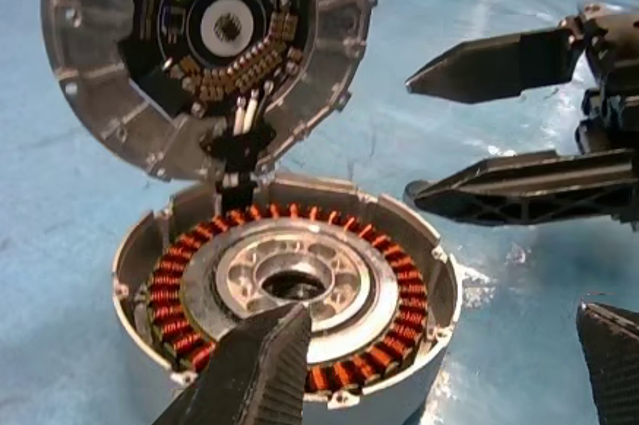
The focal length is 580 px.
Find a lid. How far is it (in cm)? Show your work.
Pixel: (193, 37)
Edges: (47, 51), (363, 51)
Apparent span = 363 - 47 = 316 px
Real span ≈ 8.7 cm
Depth = focal length * real span / apparent span = 580 * 8.7 / 316 = 16.0 cm
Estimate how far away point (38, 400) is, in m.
0.15
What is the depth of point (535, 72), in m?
0.23
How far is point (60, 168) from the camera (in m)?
0.23
